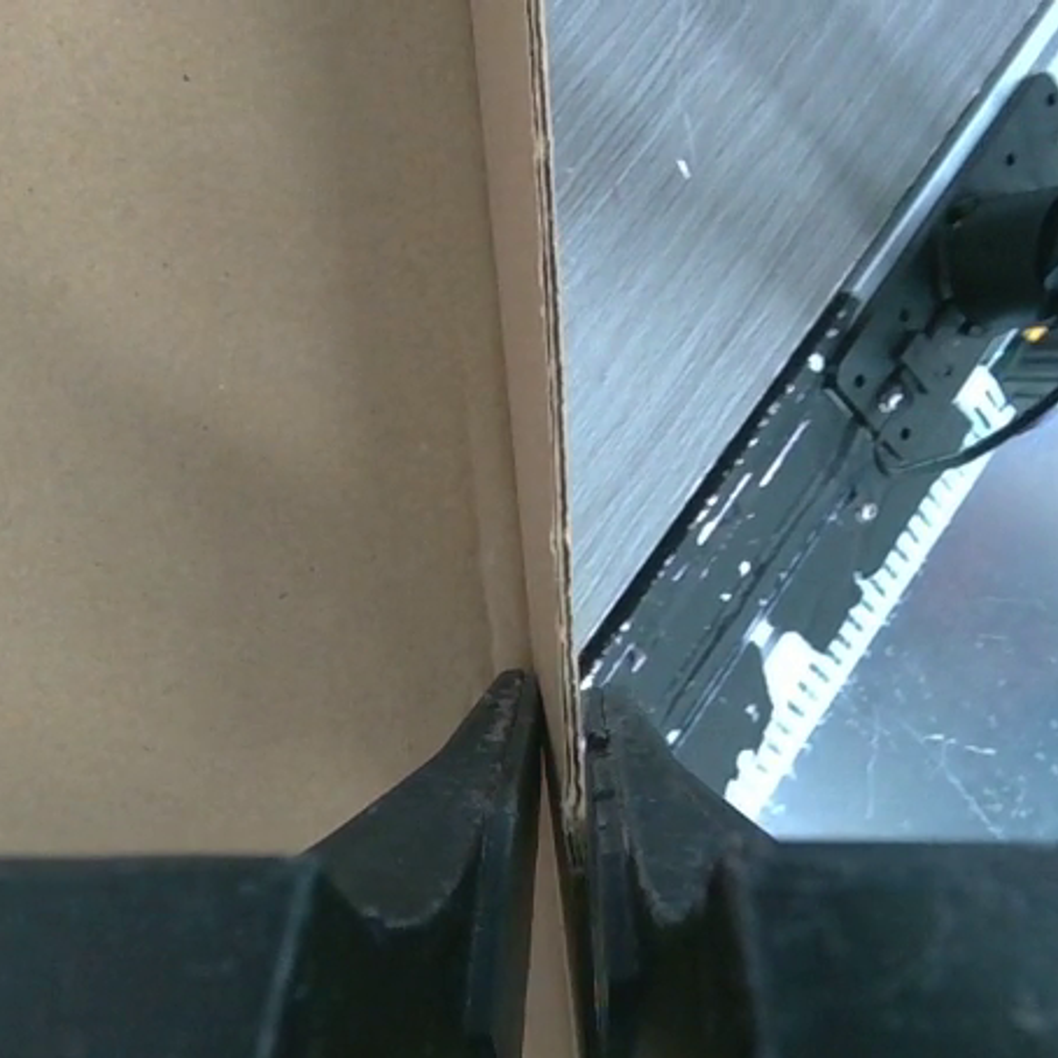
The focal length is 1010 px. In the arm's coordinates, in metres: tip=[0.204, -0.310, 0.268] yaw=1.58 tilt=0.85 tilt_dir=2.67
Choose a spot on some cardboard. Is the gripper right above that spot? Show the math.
Cardboard: at (1, 418)
Spot straight below the gripper: (422, 618)
Offset right in the picture ≈ -0.072 m
Offset up in the picture ≈ 0.040 m
Picture right, in the arm's axes = (cos(yaw), sin(yaw)) = (cos(1.58), sin(1.58)) = (-0.009, 1.000)
Picture up, in the arm's axes = (-sin(yaw), cos(yaw)) = (-1.000, -0.009)
Move = offset right × picture right + offset up × picture up = -0.072 × (-0.009, 1.000) + 0.040 × (-1.000, -0.009) = (-0.039, -0.072) m
Target = tip + move = (0.204, -0.310) + (-0.039, -0.072) = (0.165, -0.382) m
Distance to move = √((-0.039)² + (-0.072)²) = 0.082 m
Lined up (within 0.02 m)? 0.082 ≥ 0.02, so no
